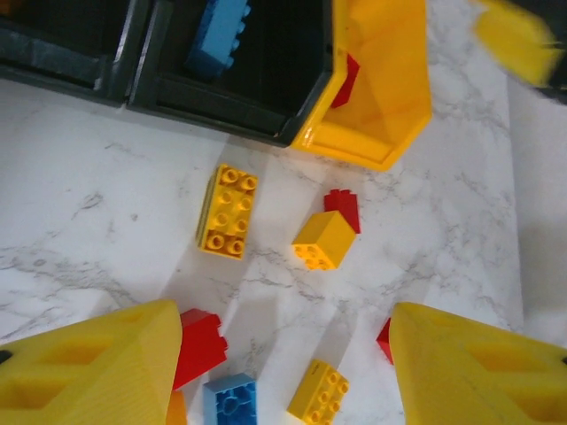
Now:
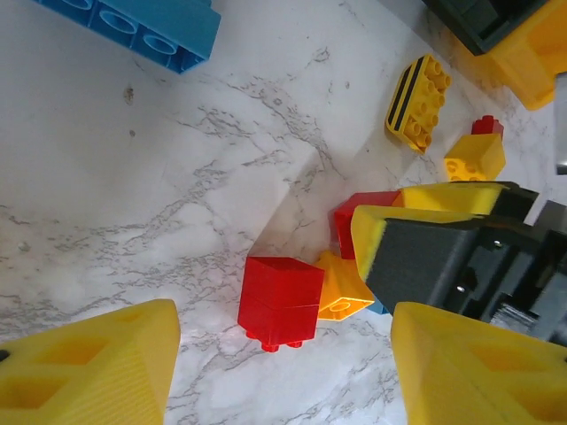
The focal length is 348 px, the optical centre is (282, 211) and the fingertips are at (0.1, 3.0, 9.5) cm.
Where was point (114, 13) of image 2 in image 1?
out of view
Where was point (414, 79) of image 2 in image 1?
[212, 190]
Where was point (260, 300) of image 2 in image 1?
out of view
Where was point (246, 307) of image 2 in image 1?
out of view
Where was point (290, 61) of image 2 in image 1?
[48, 219]
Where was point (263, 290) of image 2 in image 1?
out of view
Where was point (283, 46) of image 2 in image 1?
[35, 209]
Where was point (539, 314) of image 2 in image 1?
out of view
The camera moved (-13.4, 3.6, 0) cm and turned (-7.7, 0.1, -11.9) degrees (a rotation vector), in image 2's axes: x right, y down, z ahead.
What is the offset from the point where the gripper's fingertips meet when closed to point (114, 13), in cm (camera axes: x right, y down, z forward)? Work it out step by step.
Same point in image 1: out of view, so can't triangulate
Estimated depth ≈ 11.9 cm
Right of the camera = (x - centre x) * depth / focal length = (114 - 282) * 11.9 / 348 = -5.7 cm
Down from the camera = (y - centre y) * depth / focal length = (13 - 211) * 11.9 / 348 = -6.8 cm
Offset = (right, down, depth) - fingertips = (-5.7, -6.8, 11.9) - (0.1, 3.0, 9.5) = (-5.8, -9.8, 2.4) cm
Between the fingers? no
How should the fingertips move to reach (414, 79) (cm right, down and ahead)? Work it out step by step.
Same point in image 1: (212, 190)
Lens distortion: small
Corrected for the turn = (212, 190) rotated by (7.7, -0.1, 11.9) degrees = (221, 128)
Parallax in x = 221 - 414 = -193 px
Pixels from centre = 221 - 282 = -61 px
Depth = (focal length * move right - pixels from centre * move ahead) / parallax = (348 * (-13.4) - (-61) * 0) / (-193) = (-4663.2 - 0) / (-193) = -4663.2 / (-193) = 24.2 cm
Right of the camera = (x - centre x) * depth / focal length = (414 - 282) * 24.2 / 348 = 9.2 cm
Down from the camera = (y - centre y) * depth / focal length = (79 - 211) * 24.2 / 348 = -9.2 cm
Offset = (right, down, depth) - fingertips = (9.2, -9.2, 24.2) - (0.1, 3.0, 9.5) = (9.1, -12.2, 14.7) cm
Between the fingers? no
